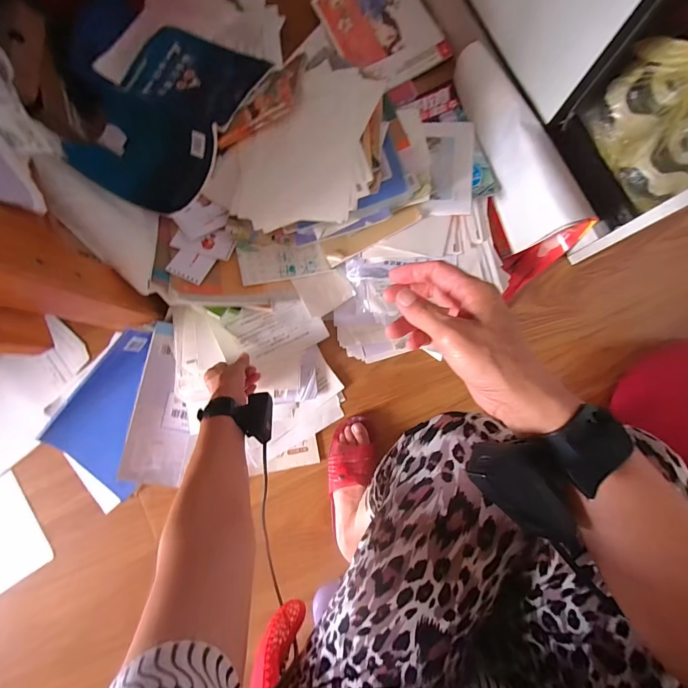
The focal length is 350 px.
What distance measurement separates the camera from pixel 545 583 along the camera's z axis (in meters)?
0.30

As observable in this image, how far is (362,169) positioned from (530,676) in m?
0.65

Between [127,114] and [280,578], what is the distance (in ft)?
3.07

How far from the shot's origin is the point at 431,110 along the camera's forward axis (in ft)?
2.26

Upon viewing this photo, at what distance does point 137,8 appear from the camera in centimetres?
74.6

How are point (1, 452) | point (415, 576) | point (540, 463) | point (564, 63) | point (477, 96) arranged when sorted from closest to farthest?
point (540, 463)
point (415, 576)
point (564, 63)
point (477, 96)
point (1, 452)

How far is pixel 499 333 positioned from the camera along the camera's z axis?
0.23m

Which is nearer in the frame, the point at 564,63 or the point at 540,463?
the point at 540,463

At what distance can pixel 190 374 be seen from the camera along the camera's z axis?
643mm

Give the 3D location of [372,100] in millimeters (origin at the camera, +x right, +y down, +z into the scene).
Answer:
(47, -416, 587)

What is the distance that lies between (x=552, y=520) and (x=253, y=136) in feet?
2.32

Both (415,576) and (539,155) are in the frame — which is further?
(539,155)

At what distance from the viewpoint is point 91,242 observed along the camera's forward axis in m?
0.56

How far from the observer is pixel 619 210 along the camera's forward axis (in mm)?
591

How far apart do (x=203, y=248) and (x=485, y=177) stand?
1.793 feet

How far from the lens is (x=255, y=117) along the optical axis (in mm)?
614

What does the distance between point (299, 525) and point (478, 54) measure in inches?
35.88

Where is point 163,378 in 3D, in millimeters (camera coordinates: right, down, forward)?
(-342, 65, 655)

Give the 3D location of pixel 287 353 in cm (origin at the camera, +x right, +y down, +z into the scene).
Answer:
(-10.8, 1.7, 65.2)

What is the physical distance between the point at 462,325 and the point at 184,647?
26.2 cm

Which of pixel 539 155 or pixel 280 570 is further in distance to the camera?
pixel 280 570

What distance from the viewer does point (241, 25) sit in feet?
2.32

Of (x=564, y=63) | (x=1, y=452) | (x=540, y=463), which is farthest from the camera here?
(x=1, y=452)
